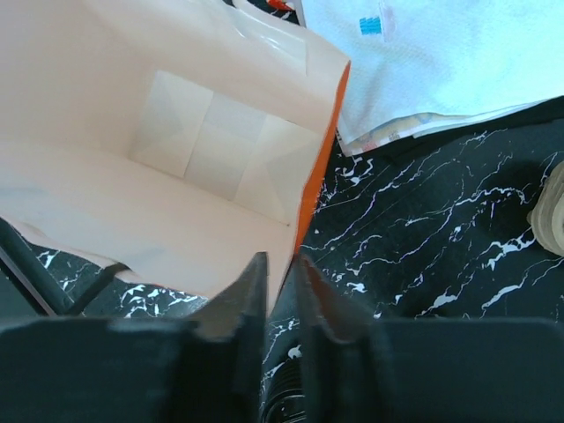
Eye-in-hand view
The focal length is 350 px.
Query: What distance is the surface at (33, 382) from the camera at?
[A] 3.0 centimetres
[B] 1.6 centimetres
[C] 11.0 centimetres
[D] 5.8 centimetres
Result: [A] 3.0 centimetres
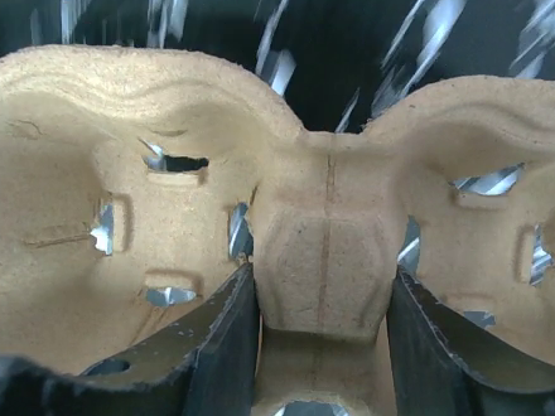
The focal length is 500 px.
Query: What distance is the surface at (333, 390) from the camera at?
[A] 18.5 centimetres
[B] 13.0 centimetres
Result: [B] 13.0 centimetres
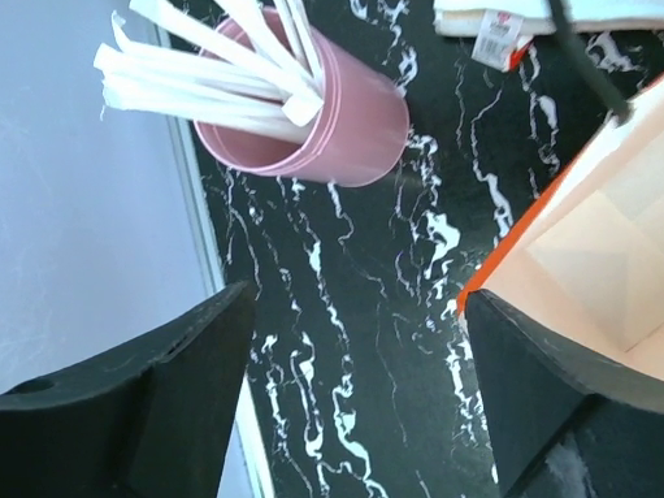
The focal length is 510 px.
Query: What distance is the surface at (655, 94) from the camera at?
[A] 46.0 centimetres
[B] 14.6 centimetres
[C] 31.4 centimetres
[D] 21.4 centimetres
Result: [B] 14.6 centimetres
